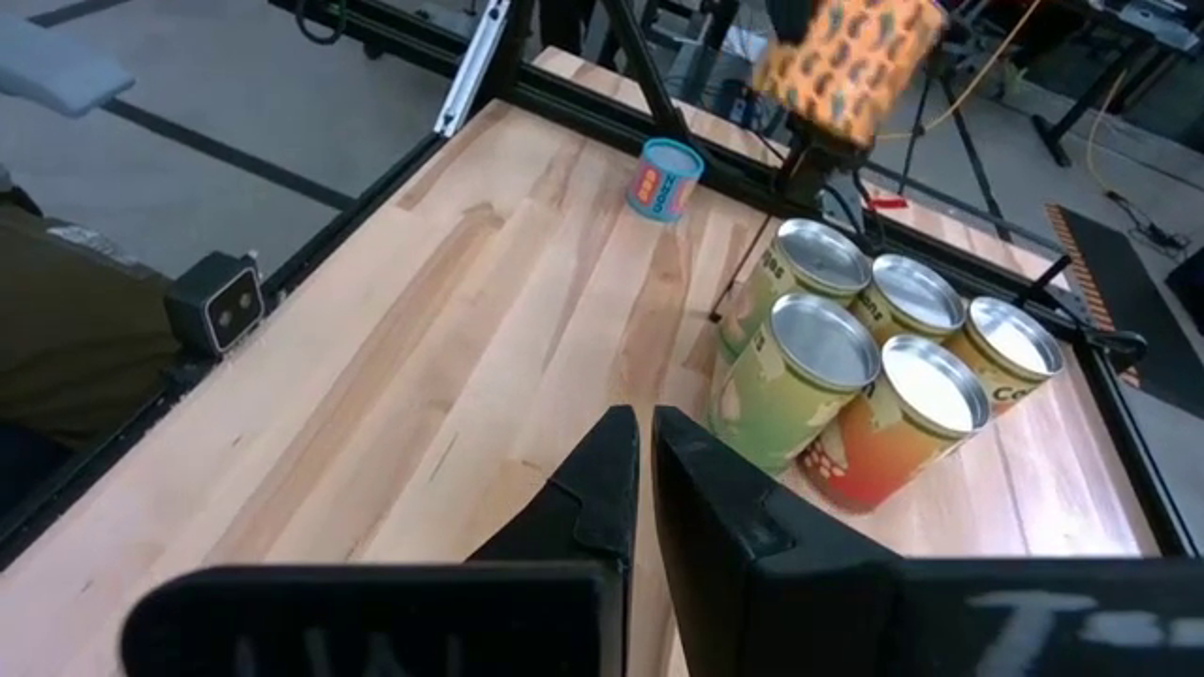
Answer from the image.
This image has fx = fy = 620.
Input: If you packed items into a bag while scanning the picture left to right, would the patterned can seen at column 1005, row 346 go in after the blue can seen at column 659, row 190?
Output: Yes
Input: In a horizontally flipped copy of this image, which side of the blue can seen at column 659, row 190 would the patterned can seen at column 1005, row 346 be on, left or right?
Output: Left
